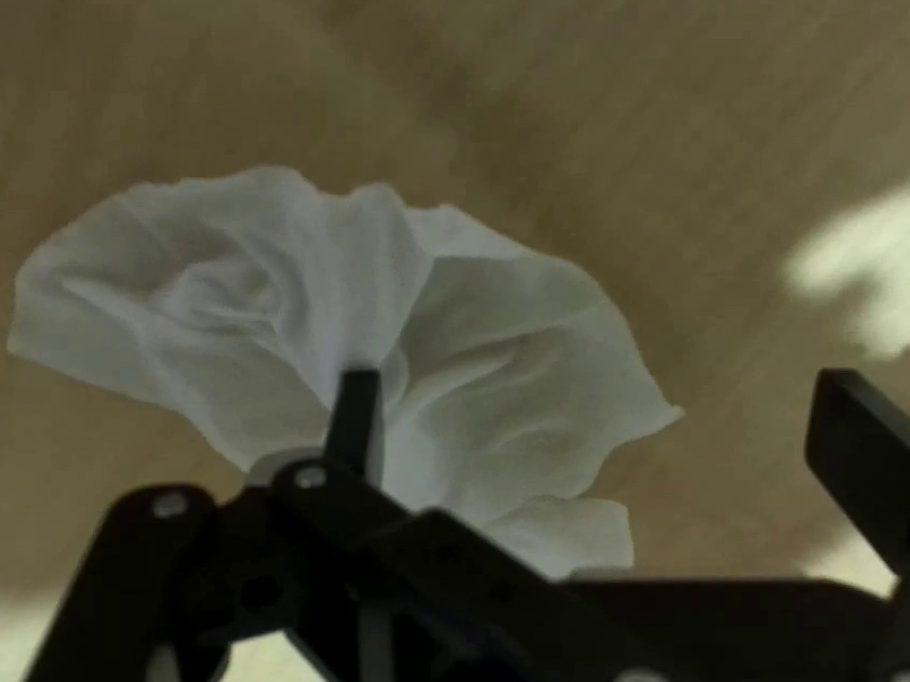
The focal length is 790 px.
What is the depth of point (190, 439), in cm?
19.9
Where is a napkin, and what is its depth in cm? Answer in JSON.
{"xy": [459, 357], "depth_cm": 17.3}
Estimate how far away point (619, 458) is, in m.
0.20
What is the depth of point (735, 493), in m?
0.20
